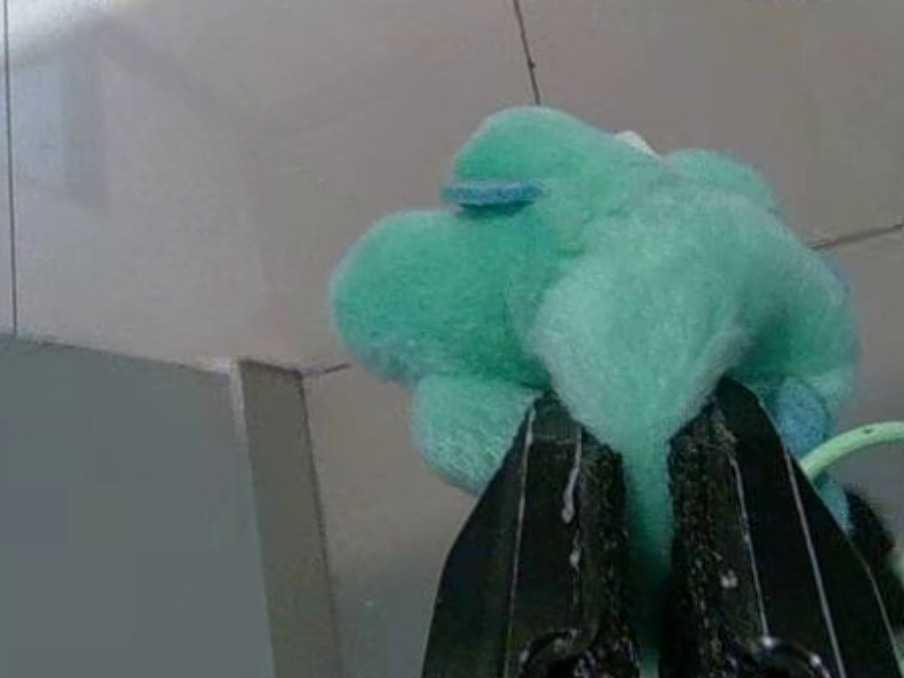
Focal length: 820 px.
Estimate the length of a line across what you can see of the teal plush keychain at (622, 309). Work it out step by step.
Physical size ≈ 6.4 cm
Endpoints: (438, 468), (767, 186)
Size in the image = sqrt((767 - 438)^2 + (468 - 186)^2) = 433 px
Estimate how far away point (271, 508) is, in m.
0.718
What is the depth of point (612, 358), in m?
0.085
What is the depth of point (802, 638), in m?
0.064
